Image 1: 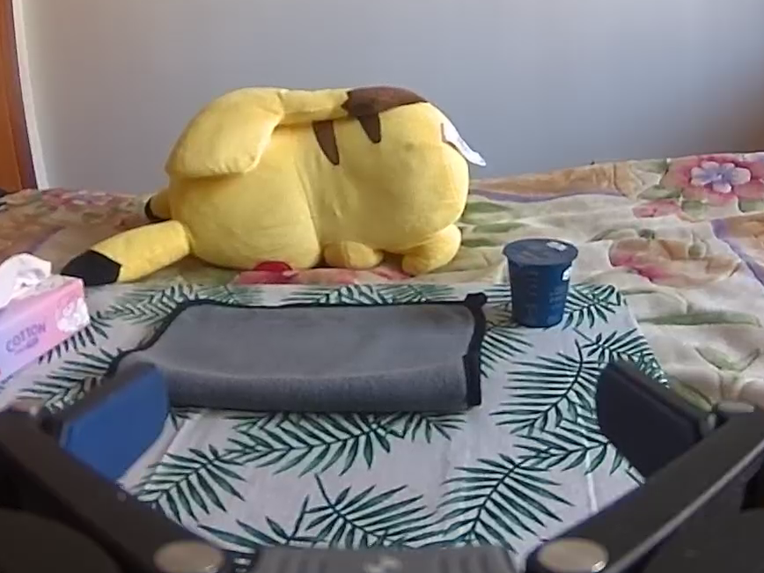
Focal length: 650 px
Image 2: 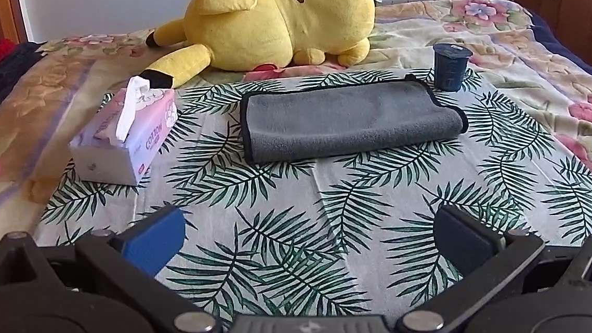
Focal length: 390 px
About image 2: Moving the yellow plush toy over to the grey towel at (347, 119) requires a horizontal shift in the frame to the right.
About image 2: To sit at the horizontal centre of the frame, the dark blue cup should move left.
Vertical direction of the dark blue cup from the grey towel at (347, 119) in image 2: up
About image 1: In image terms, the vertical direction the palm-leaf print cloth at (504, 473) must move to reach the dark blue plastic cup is up.
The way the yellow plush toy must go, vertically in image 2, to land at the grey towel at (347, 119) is down.
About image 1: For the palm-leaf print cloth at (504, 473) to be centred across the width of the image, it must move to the left.
